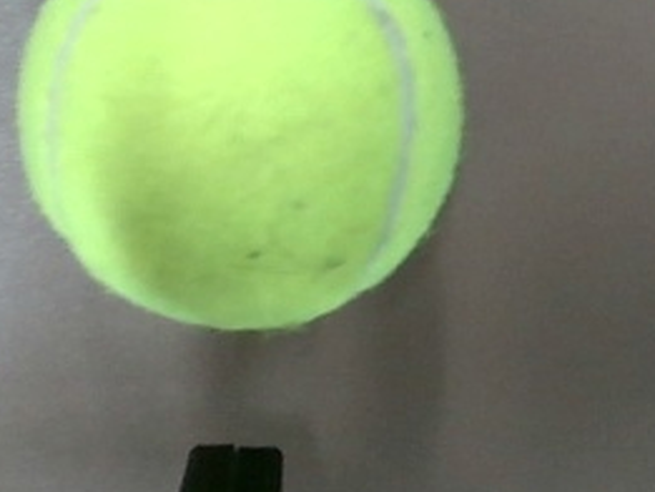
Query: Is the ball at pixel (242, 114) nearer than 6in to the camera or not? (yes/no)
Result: yes
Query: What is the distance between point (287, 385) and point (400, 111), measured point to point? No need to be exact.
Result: 3in
